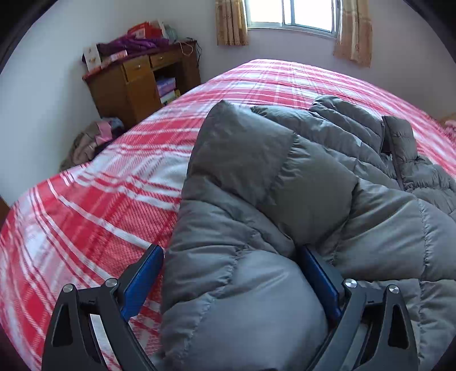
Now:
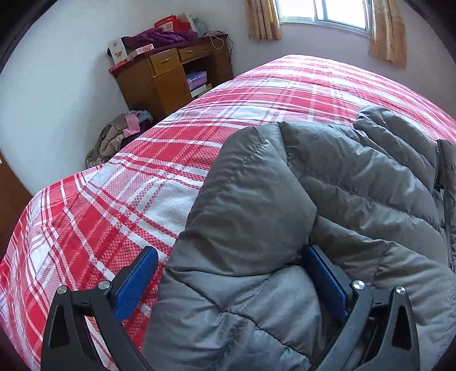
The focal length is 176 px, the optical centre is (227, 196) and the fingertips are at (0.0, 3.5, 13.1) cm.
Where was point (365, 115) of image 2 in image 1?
[319, 102]
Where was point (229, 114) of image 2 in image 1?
[208, 109]
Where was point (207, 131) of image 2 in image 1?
[192, 121]
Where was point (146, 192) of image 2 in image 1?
[148, 164]
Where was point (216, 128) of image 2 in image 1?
[199, 119]
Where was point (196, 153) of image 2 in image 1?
[185, 136]
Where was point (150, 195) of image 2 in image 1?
[152, 166]
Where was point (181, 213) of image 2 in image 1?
[182, 175]
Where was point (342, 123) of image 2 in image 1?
[300, 109]
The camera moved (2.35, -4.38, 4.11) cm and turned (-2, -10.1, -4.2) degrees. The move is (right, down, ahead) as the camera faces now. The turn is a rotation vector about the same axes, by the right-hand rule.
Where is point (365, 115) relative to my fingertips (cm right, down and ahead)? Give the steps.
Same point in image 1: (319, 102)
Lens distortion: noticeable, but triangulation still works here
Without the rotation = (319, 102) rotated by (2, 10.1, 4.2) degrees = (374, 91)
Disparity in y = 91 − 115 = -24 px
Pixels from centre = 91 − 196 = -105 px
Depth = (focal length × move down − pixels from centre × move ahead) / disparity = (176 × (-4.38) − (-105) × 4.11) / (-24) = (-770.88 − (-431.55)) / (-24) = -339.33 / (-24) = 14.1 cm
Right of the camera ≈ 16.1 cm
Down from the camera ≈ -9.5 cm
From the fingertips = (right, down, depth) − fingertips = (16.1, -9.5, 14.1) − (0.0, 3.5, 13.1) = (16.1, -13.0, 1.0) cm
Between the fingers? no
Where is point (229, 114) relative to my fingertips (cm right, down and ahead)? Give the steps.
Same point in image 1: (208, 109)
Lens distortion: too large to triangulate
Depth by eye ≈ 23.3 cm
Right of the camera ≈ 0.2 cm
Down from the camera ≈ -11.7 cm
From the fingertips = (right, down, depth) − fingertips = (0.2, -11.7, 23.3) − (0.0, 3.5, 13.1) = (0.2, -15.2, 10.2) cm
Between the fingers? no
